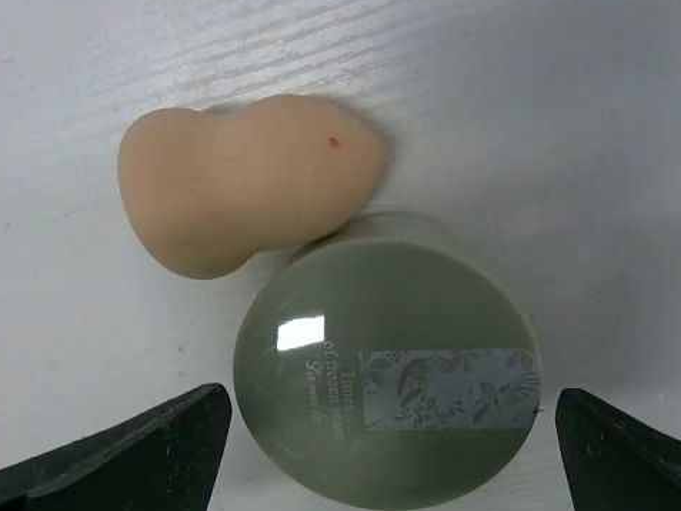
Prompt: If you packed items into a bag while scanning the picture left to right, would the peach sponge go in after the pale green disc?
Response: no

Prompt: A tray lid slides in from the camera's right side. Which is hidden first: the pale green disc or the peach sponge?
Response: the pale green disc

